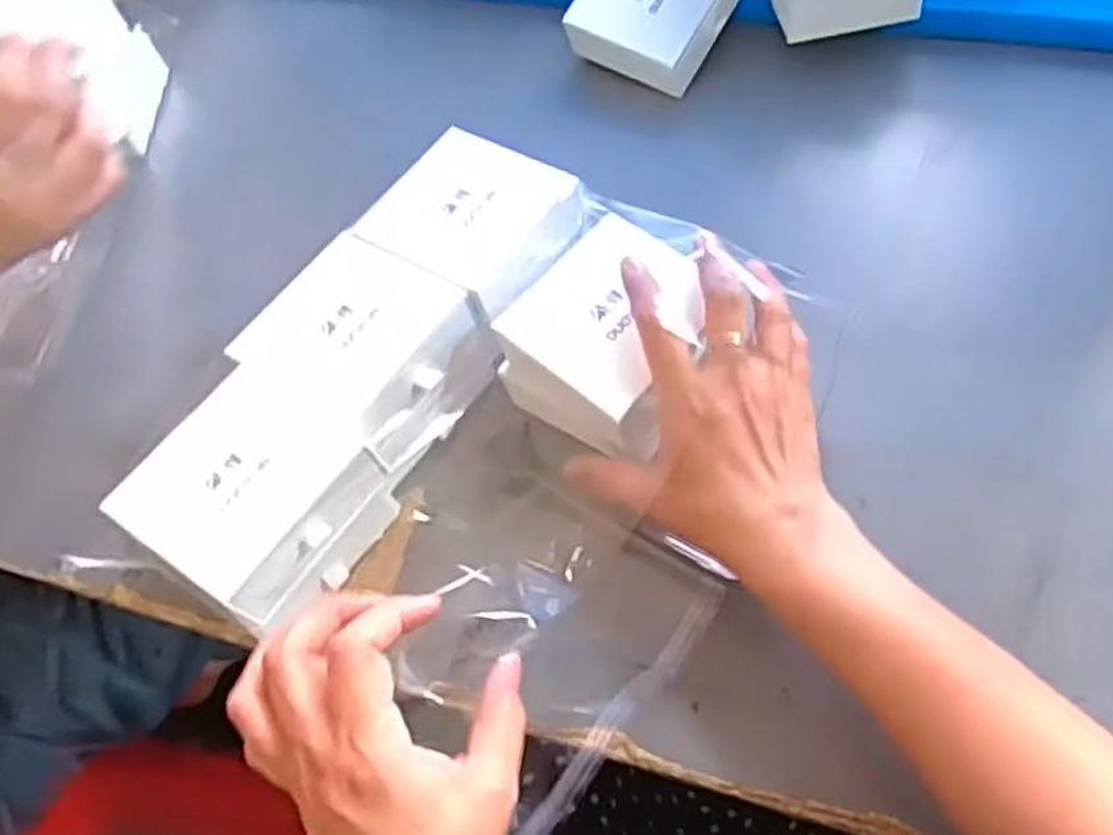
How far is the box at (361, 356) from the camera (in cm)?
47.9
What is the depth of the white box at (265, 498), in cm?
44.4
